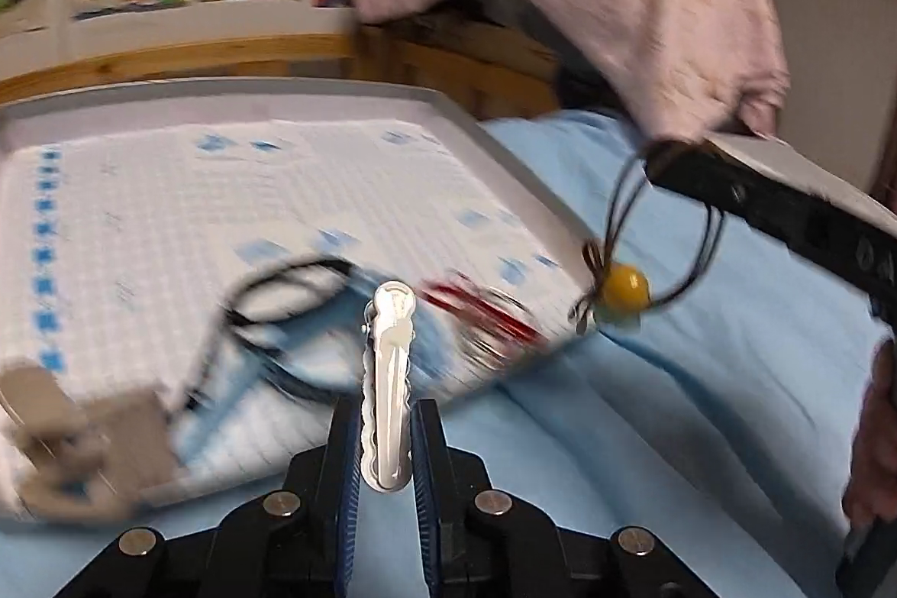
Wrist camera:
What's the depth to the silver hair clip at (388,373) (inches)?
Depth: 5.1 in.
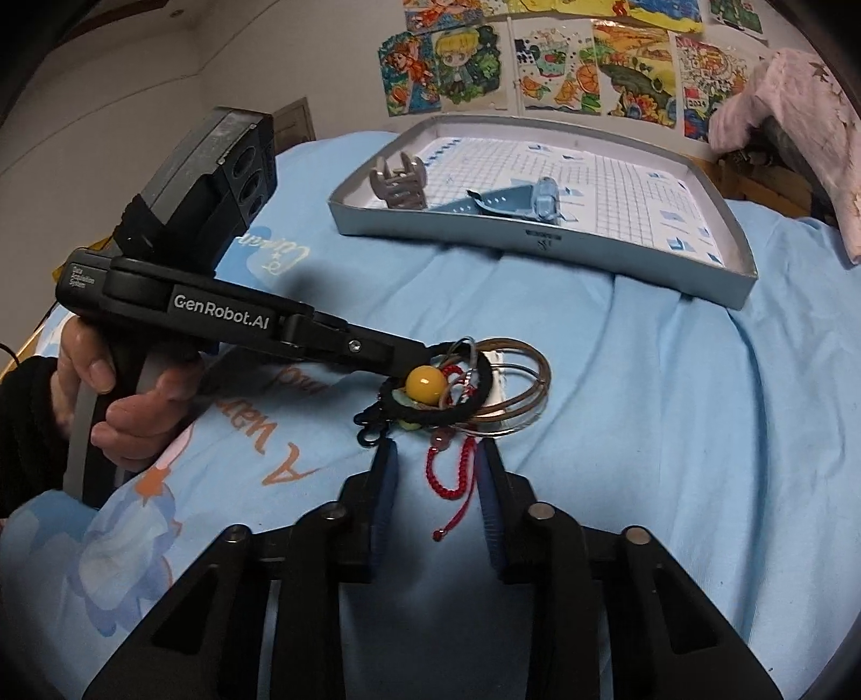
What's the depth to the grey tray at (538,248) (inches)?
Depth: 8.1 in.
